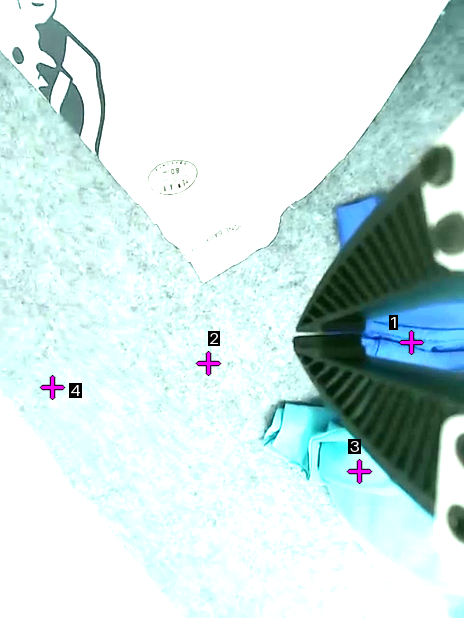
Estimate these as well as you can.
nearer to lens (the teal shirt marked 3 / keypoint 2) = The teal shirt marked 3.
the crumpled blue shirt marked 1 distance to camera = 11 in.
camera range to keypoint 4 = 16 in.
